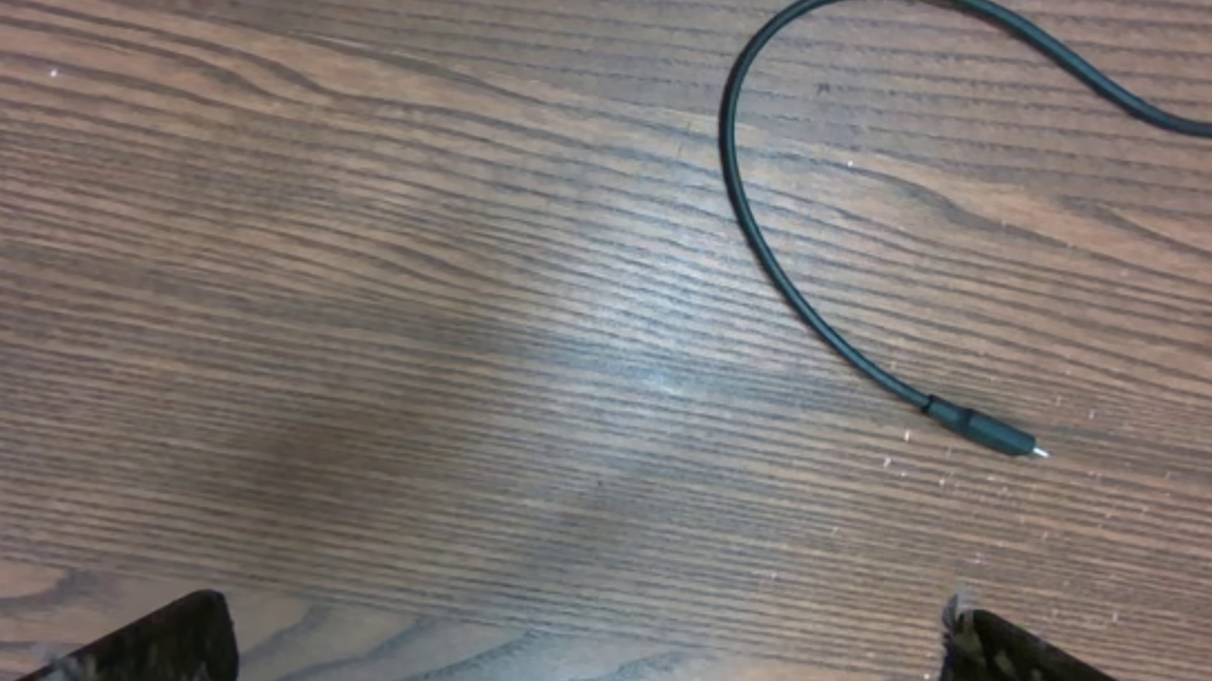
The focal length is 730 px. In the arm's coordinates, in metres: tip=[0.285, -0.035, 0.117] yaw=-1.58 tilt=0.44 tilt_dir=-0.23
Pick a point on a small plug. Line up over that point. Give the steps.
Small plug: at (972, 425)
Going straight down, the gripper lands at: (553, 483)
Error right in the picture ≈ 0.132 m
Error up in the picture ≈ 0.019 m
Picture right, in the arm's axes = (cos(yaw), sin(yaw)) = (cos(-1.58), sin(-1.58)) = (-0.009, -1.000)
Picture up, in the arm's axes = (-sin(yaw), cos(yaw)) = (1.000, -0.009)
Move = error right × picture right + error up × picture up = 0.132 × (-0.009, -1.000) + 0.019 × (1.000, -0.009) = (0.018, -0.132) m
Goal = tip + move = (0.285, -0.035) + (0.018, -0.132) = (0.303, -0.167) m
Distance to move = √(0.018² + (-0.132)²) = 0.133 m
Lined up already (within 0.02 m)? 0.133 ≥ 0.02, so no
